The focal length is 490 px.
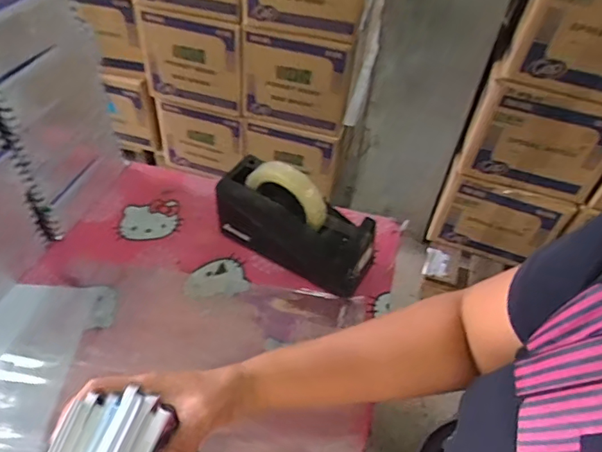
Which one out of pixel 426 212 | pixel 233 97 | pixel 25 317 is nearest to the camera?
pixel 25 317

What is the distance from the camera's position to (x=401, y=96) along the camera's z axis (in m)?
1.376

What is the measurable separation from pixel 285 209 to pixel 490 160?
2.969ft

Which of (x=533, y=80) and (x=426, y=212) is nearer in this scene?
(x=533, y=80)

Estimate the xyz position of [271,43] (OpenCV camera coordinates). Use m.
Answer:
(-0.079, -0.479, 1.285)

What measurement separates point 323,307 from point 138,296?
0.752ft

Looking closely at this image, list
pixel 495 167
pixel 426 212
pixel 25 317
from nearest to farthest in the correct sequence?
pixel 25 317 → pixel 495 167 → pixel 426 212

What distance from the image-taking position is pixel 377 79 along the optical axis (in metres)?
1.316

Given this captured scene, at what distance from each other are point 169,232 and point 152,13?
916 millimetres

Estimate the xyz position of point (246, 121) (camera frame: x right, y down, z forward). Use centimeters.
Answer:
(-16.8, -32.4, 151.8)

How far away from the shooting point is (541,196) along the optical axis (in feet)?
4.342

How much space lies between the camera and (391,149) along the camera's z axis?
59.66 inches

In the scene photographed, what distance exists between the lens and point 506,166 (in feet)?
4.283

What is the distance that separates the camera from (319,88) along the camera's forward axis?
1348 millimetres

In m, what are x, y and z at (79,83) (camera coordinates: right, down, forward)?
(-0.280, -0.180, 0.619)

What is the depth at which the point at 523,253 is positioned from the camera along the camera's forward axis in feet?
4.849

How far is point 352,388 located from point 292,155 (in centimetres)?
123.1

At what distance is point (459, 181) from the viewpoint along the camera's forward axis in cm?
139.6

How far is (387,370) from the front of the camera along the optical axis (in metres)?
0.406

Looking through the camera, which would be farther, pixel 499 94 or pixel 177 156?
pixel 177 156

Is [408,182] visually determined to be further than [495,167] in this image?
Yes

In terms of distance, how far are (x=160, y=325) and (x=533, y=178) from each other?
109.0cm

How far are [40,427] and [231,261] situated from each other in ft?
0.905
